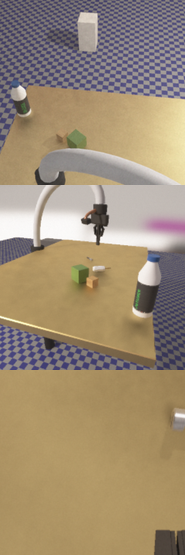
The distance between the camera and pixel (34, 536) comes out to 0.258 m.
The range from the camera to pixel (104, 472) is 0.228 m.
In this image, the depth of pixel (103, 466) is roughly 0.226 m.
Seen from the camera, pixel (149, 544) lies at a depth of 0.247 m.
